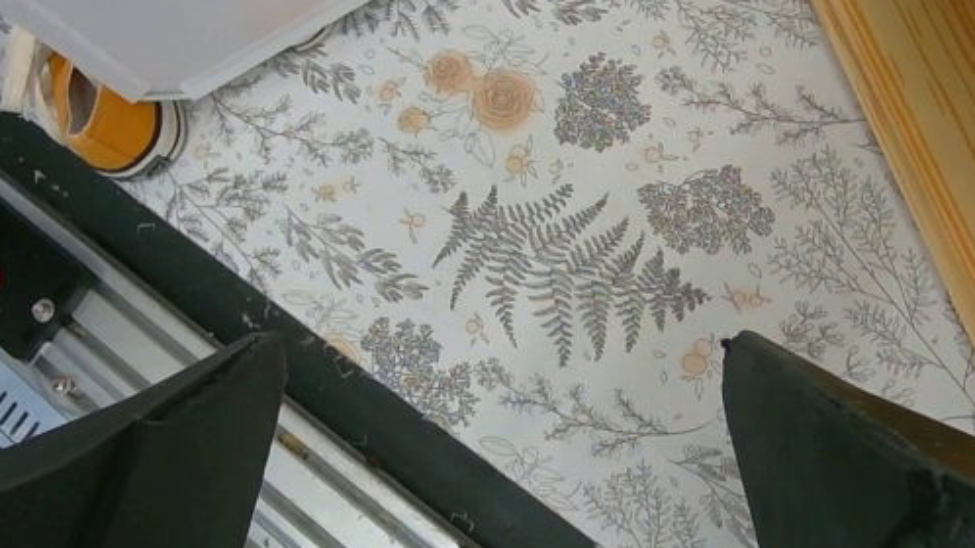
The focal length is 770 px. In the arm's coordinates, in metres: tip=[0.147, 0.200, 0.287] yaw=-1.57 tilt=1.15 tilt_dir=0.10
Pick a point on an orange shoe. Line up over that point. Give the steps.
Orange shoe: pixel (126, 137)
Going straight down, the gripper lands at: (609, 422)
Offset right in the picture ~ -0.281 m
Offset up in the picture ~ 0.166 m
Picture right, in the arm's axes = (cos(yaw), sin(yaw)) = (cos(-1.57), sin(-1.57)) = (0.001, -1.000)
Picture up, in the arm's axes = (-sin(yaw), cos(yaw)) = (1.000, 0.001)
Move = offset right * picture right + offset up * picture up = -0.281 * (0.001, -1.000) + 0.166 * (1.000, 0.001) = (0.166, 0.281) m
Target = tip + move = (0.147, 0.200) + (0.166, 0.281) = (0.313, 0.481) m
Distance to move = sqrt(0.166**2 + 0.281**2) = 0.326 m
Lined up to begin with (within 0.02 m)? 0.326 >= 0.02, so no
